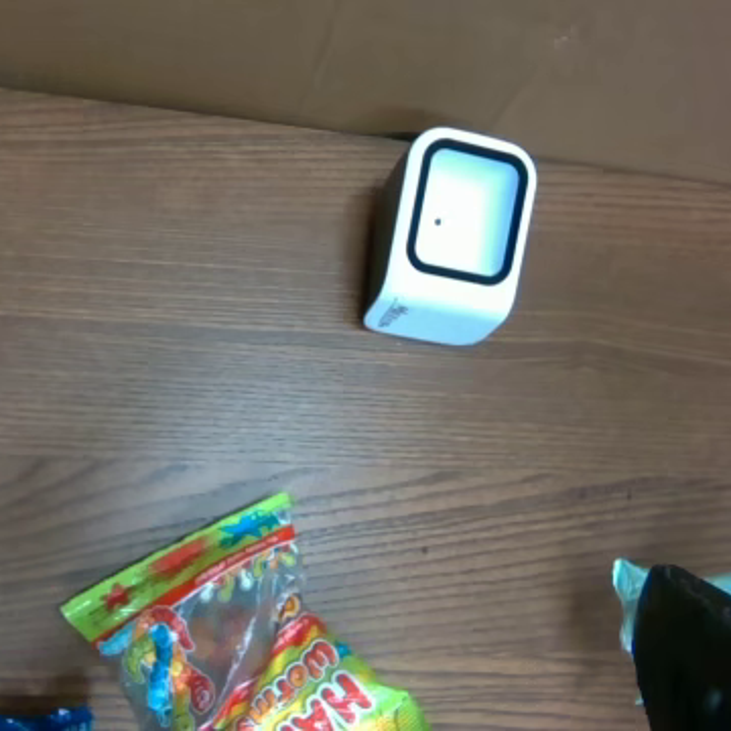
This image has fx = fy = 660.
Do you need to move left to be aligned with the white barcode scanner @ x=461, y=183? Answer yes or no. No.
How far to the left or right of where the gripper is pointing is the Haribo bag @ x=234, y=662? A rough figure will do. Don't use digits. Left by twenty-four millimetres.
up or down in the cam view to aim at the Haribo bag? Down.
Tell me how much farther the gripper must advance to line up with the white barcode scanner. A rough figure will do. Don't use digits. Three hundred fifty-five millimetres.
